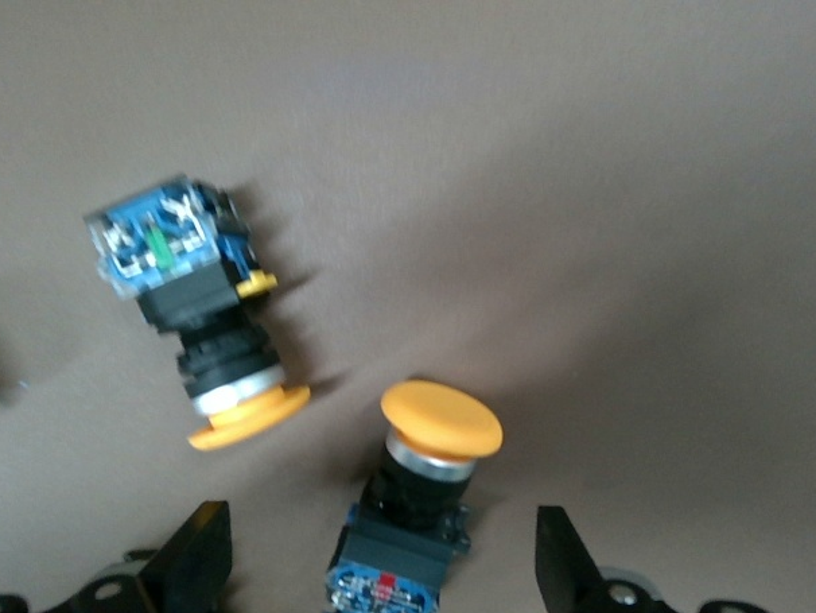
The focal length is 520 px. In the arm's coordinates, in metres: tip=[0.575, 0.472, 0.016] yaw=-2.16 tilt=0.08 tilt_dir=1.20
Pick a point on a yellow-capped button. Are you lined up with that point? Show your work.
Yellow-capped button: pixel (438, 421)
Spot straight below the gripper: (387, 515)
Offset right in the picture ≈ 0.015 m
Offset up in the picture ≈ 0.034 m
Picture right, in the arm's axes = (cos(yaw), sin(yaw)) = (cos(-2.16), sin(-2.16)) = (-0.556, -0.831)
Picture up, in the arm's axes = (-sin(yaw), cos(yaw)) = (0.831, -0.556)
Move = offset right × picture right + offset up × picture up = 0.015 × (-0.556, -0.831) + 0.034 × (0.831, -0.556) = (0.020, -0.031) m
Goal = tip + move = (0.575, 0.472) + (0.020, -0.031) = (0.595, 0.441) m
Length of the move = √(0.020² + (-0.031)²) = 0.037 m
Lined up (within 0.02 m)? 0.037 ≥ 0.02, so no
